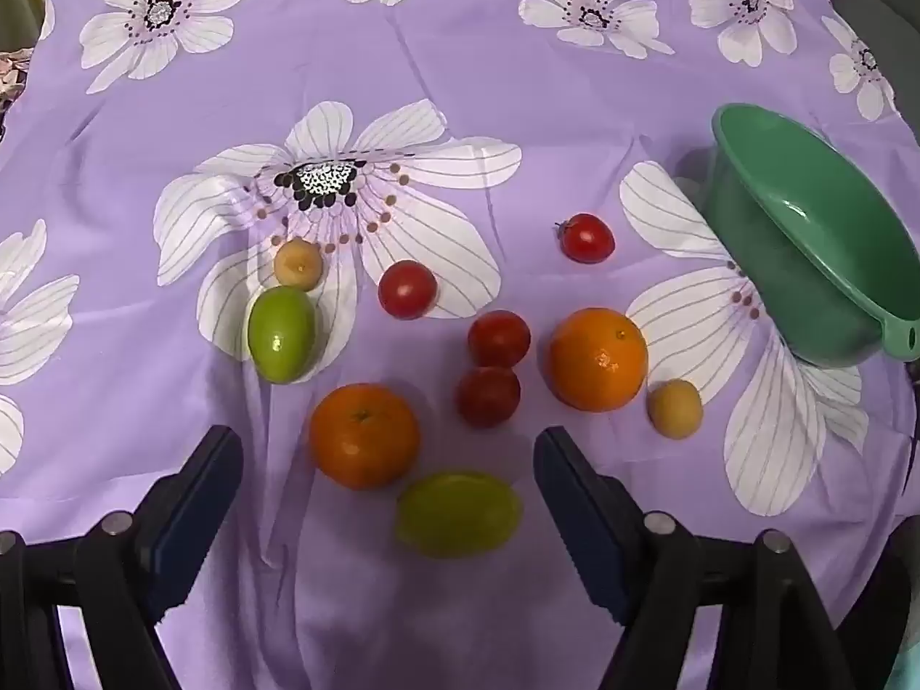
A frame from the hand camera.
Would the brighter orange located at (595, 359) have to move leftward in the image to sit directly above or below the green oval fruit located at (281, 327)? Yes
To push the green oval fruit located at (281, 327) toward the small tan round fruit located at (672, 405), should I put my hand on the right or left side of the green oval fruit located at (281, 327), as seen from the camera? Left
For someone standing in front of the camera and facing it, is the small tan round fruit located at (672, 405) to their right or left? Left
